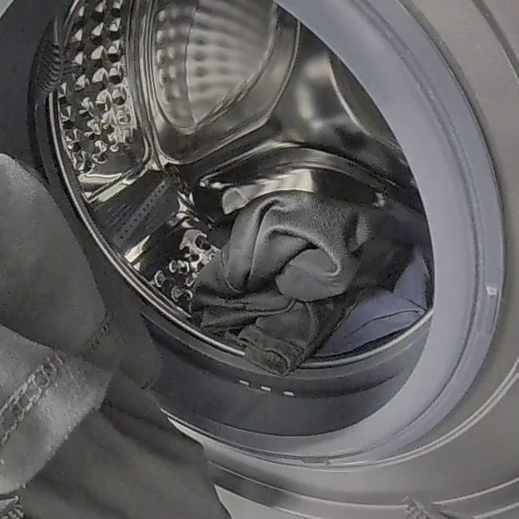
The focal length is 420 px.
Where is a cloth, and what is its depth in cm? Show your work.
Pixel: (297, 260)
Endpoints: (243, 349), (344, 202)
Span in the image = sqrt((344 - 243)**2 + (349 - 202)**2) = 178 px
Real span ~ 14.7 cm
Distance = focal length * real span / span in the image = 420 * 14.7 / 178 = 34.7 cm
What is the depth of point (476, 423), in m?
0.161
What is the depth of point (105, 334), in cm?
18.8
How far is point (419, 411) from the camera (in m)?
0.177
